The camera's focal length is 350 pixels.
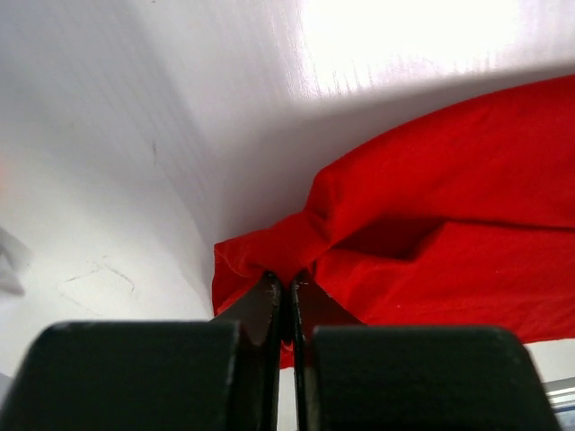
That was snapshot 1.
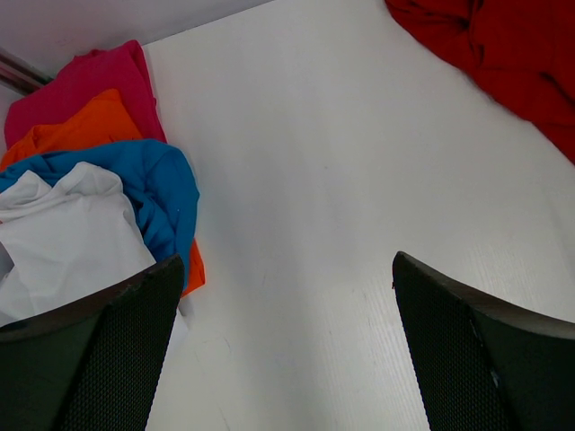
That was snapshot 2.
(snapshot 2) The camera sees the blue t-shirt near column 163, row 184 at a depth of 397mm.
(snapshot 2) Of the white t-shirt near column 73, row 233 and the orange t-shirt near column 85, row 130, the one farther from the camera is the orange t-shirt.
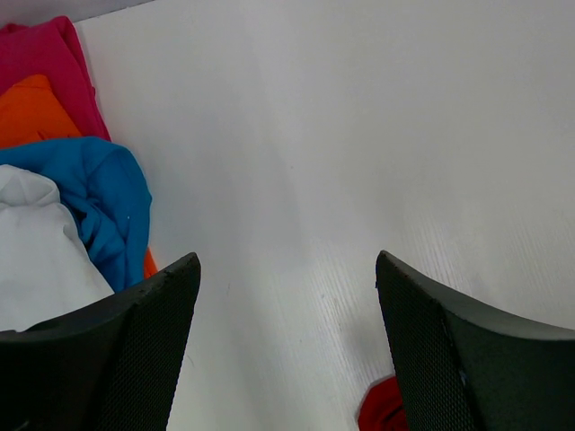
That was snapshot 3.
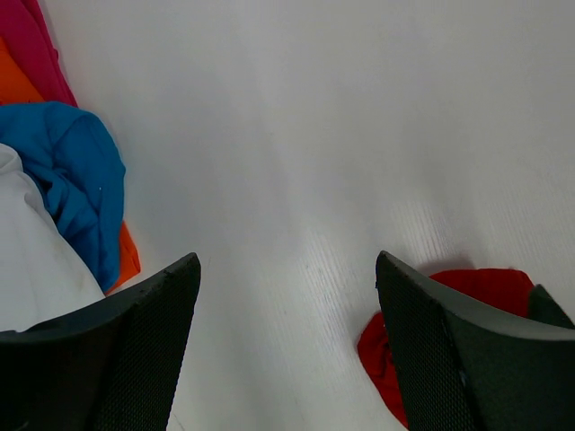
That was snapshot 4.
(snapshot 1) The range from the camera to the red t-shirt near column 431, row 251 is 179mm.
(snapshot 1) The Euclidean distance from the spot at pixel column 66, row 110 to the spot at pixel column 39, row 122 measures 13mm.
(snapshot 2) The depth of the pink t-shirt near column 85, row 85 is 422mm.
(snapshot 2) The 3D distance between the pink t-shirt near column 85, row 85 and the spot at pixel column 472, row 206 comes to 474mm.
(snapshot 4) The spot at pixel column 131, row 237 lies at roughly 362mm from the camera.
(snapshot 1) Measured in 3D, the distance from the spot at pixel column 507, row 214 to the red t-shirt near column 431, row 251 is 40mm.
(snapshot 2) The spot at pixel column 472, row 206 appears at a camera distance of 385mm.
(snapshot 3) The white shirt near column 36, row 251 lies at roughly 290mm from the camera.
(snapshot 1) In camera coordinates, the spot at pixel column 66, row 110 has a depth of 132mm.
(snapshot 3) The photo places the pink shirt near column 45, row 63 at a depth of 344mm.
